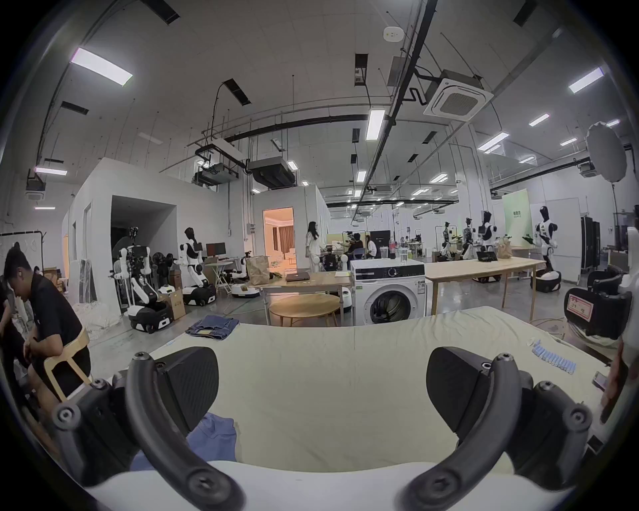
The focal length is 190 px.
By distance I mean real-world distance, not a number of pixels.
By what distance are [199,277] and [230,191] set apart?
3708mm

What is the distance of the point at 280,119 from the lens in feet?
15.83

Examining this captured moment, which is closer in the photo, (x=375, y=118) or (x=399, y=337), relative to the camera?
(x=399, y=337)

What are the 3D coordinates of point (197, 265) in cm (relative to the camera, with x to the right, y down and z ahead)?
(-244.8, 19.5, 327.8)

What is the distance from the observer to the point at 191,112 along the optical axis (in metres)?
3.63

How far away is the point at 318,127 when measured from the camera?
5771mm

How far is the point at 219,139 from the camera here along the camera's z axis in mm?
3105

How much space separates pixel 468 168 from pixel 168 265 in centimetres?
922.9

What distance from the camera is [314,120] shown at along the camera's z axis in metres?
3.39

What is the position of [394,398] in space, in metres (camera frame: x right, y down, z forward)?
(0.229, 0.436, 0.445)

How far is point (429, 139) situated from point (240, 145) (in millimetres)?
7310

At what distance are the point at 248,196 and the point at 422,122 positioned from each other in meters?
6.79

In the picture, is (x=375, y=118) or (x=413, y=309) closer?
(x=413, y=309)

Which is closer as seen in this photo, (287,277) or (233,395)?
(233,395)

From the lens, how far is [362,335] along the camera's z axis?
0.92 meters

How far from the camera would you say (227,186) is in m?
5.76

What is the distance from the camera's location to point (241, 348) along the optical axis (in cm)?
79.7

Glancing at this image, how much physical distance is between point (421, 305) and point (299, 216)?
5.54 meters

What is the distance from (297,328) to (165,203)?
4.77 metres

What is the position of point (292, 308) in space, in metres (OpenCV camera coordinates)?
(-0.273, 0.523, 1.844)

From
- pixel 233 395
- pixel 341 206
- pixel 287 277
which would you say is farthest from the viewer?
pixel 341 206

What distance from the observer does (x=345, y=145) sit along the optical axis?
7.12 meters

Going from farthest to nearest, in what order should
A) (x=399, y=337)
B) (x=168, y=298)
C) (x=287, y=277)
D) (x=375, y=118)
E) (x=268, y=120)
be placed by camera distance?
(x=268, y=120) → (x=375, y=118) → (x=168, y=298) → (x=287, y=277) → (x=399, y=337)
